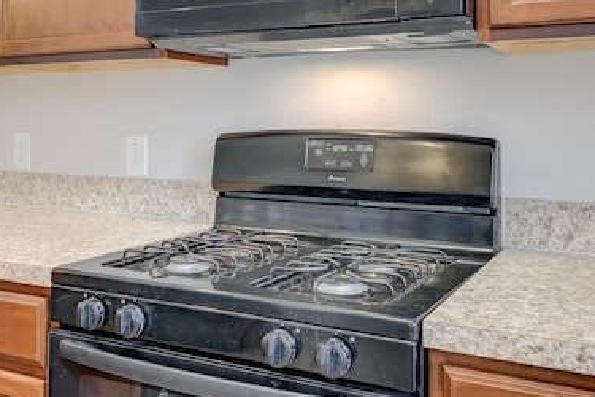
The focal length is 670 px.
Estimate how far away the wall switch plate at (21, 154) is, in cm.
220.1
